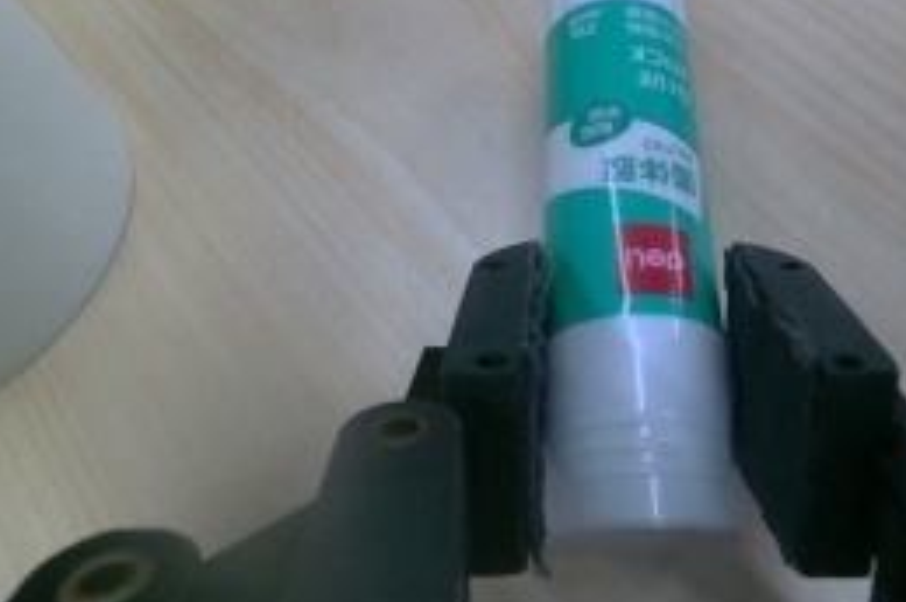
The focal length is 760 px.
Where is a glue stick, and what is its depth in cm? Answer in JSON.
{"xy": [638, 383], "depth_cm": 8.4}
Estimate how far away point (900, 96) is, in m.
0.14
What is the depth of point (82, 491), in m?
0.12
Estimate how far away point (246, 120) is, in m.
0.15
